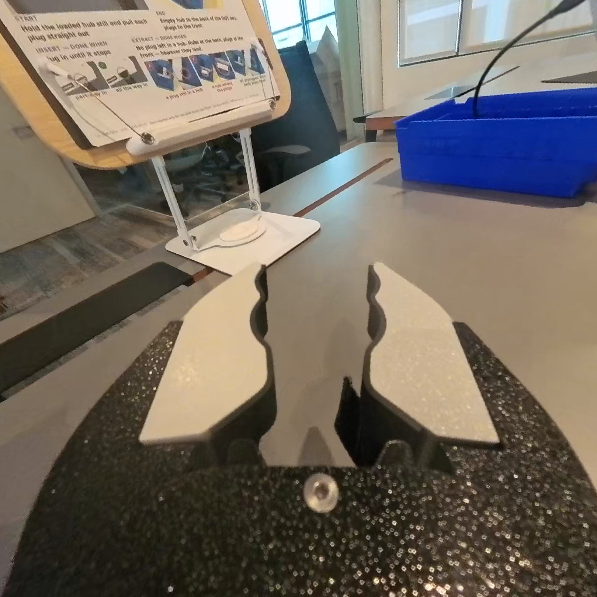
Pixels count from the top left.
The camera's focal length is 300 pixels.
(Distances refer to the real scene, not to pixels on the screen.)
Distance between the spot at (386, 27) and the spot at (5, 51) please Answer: ~460.1 centimetres
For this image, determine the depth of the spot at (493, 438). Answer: ~6.0 centimetres
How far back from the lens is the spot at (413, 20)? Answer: ~323.0 centimetres
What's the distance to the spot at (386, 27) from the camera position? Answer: ~339.6 centimetres
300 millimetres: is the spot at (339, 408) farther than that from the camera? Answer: no
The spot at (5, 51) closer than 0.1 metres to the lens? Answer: no
